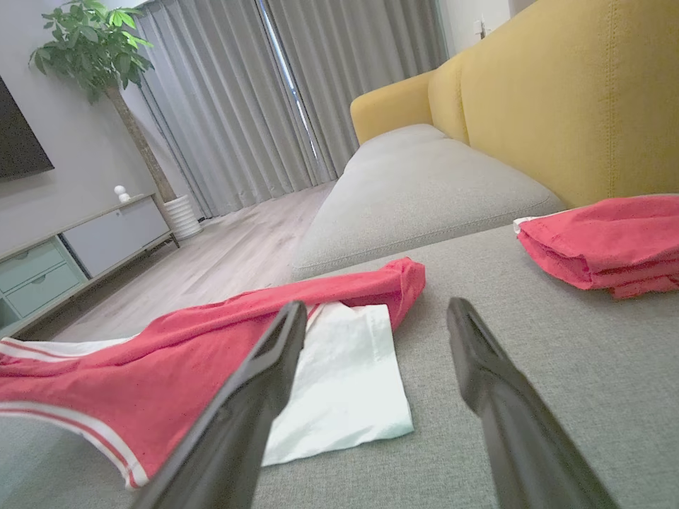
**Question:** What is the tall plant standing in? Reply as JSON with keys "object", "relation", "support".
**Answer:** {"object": "tall plant", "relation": "in", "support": "white pot"}

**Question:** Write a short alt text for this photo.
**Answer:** A gripper reaches over red and white clothing on a sofa in a living room.

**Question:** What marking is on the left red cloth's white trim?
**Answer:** A thin red stripe

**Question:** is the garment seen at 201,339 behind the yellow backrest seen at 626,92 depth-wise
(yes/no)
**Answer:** No.

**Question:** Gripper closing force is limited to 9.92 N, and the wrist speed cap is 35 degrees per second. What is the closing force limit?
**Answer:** 9.92 N

